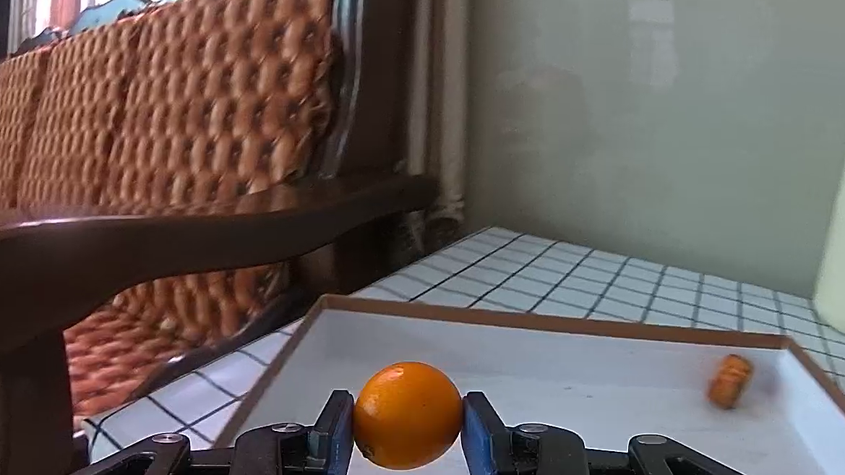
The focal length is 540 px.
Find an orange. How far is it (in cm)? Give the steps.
Position in the image: (407, 413)
Opposite edges: (407, 362), (407, 468)
Span in pixels = 468 - 362 = 106 px
True span: about 2.8 cm
Depth = focal length * true span / span in pixels = 540 * 2.8 / 106 = 14.3 cm
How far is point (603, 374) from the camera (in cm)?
33.2
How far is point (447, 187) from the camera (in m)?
0.729
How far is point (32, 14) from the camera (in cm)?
128.3
